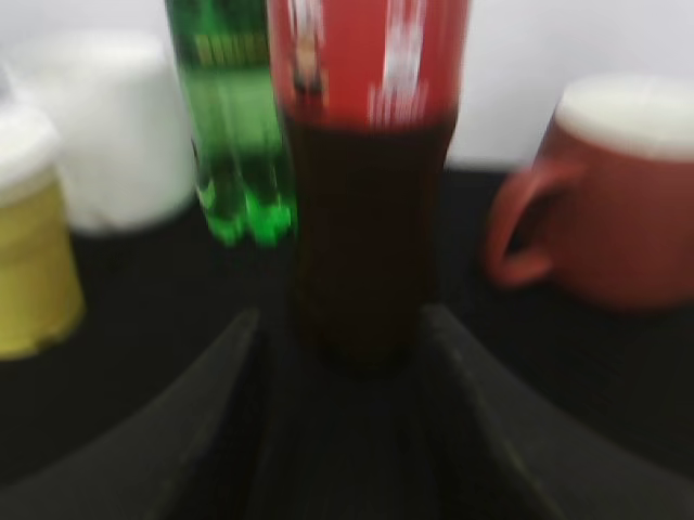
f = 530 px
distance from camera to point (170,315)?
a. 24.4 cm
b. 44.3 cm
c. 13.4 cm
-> a.
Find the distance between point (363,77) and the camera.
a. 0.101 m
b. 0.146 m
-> b.
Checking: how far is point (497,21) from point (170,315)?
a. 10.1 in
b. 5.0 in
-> a.
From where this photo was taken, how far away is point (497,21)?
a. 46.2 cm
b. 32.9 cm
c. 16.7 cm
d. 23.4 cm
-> b.
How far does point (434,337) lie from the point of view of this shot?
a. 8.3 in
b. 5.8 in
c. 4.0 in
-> c.
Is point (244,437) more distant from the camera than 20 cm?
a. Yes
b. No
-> b.
